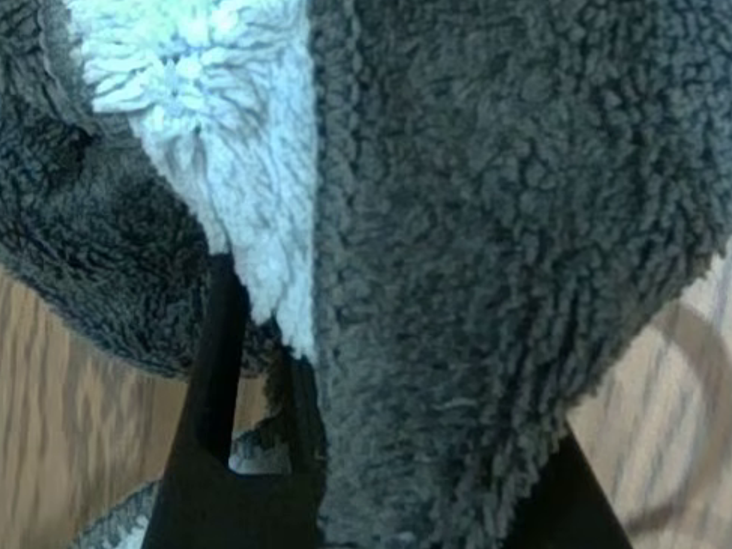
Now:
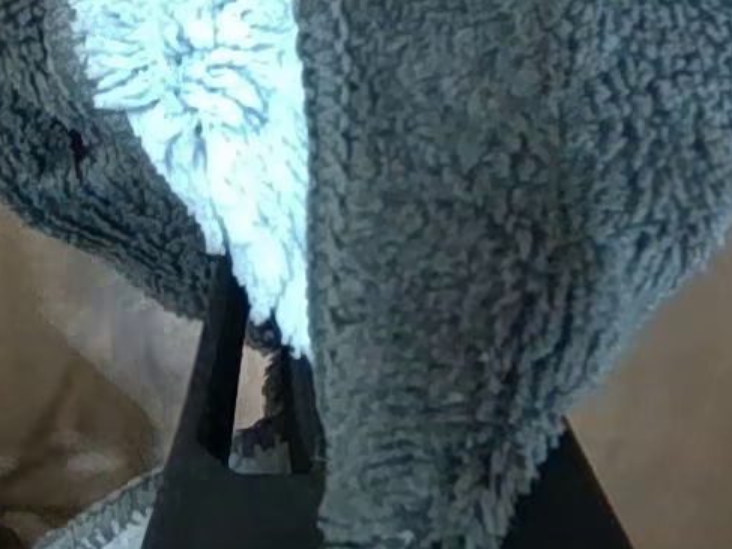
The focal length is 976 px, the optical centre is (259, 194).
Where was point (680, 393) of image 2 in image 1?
out of view
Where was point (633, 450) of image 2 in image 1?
out of view
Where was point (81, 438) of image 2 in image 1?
out of view
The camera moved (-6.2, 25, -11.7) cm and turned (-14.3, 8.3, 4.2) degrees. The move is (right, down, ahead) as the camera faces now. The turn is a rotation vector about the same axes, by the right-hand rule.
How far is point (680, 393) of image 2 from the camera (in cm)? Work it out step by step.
Same point in image 1: out of view, so can't triangulate
Estimated depth ~ 51.6 cm
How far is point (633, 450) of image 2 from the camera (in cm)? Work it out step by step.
Same point in image 1: out of view, so can't triangulate
Estimated depth ~ 53.4 cm
